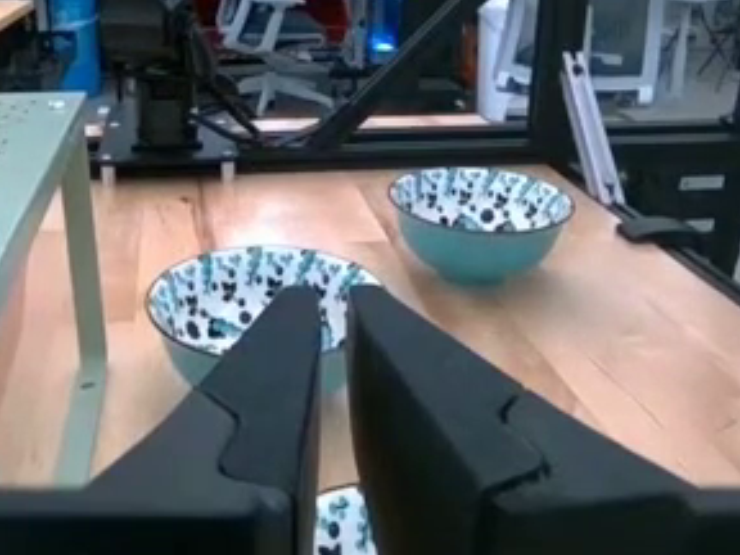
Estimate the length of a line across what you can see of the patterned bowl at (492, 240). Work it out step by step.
Actual size ≈ 9.7 cm
Edge pixels: (402, 226), (563, 226)
Size in pixels = 563 - 402 = 161 px
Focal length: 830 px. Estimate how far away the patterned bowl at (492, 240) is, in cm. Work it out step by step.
Depth = focal length * actual size / size in pixels = 830 * 9.7 / 161 = 50.0 cm
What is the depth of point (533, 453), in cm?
6.4
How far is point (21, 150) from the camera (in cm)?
32.2
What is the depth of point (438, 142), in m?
0.81
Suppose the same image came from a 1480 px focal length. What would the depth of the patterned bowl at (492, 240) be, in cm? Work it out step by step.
Depth = focal length * actual size / size in pixels = 1480 * 9.7 / 161 = 89.2 cm
